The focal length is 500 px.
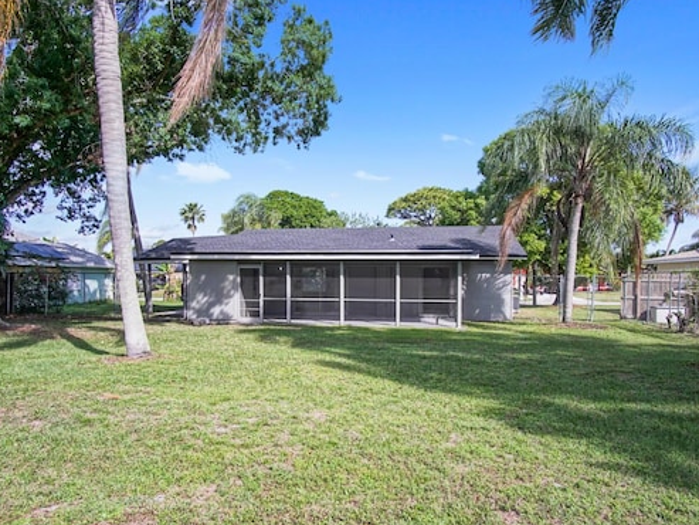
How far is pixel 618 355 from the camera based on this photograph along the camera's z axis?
10.1m

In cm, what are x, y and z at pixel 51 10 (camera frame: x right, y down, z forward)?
(-671, -566, 1128)

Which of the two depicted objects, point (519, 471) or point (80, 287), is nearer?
point (519, 471)

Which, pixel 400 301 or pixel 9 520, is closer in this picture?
pixel 9 520

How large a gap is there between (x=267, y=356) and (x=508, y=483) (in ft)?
21.1

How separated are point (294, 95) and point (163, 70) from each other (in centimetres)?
348

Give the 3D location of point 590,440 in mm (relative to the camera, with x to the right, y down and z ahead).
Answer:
(2369, 1752, 4919)

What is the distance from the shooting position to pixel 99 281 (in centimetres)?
3237

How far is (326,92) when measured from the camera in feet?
46.6

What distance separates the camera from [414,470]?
4.20 metres

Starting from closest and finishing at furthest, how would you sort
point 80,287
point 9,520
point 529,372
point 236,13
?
point 9,520 < point 529,372 < point 236,13 < point 80,287

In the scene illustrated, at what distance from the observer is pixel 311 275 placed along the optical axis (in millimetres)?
17049

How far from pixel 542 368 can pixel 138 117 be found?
11119 mm

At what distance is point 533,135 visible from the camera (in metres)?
14.7

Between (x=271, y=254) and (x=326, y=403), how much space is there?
33.9 feet

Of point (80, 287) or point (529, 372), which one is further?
point (80, 287)

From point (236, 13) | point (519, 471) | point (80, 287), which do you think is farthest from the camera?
point (80, 287)

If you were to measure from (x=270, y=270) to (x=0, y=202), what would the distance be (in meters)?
7.86

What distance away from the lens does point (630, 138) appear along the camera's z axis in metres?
14.1

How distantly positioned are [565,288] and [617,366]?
8051 millimetres

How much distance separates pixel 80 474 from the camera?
408 cm

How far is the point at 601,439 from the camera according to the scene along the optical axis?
497 cm

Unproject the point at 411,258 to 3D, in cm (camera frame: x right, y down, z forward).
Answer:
(192, -10, 1544)
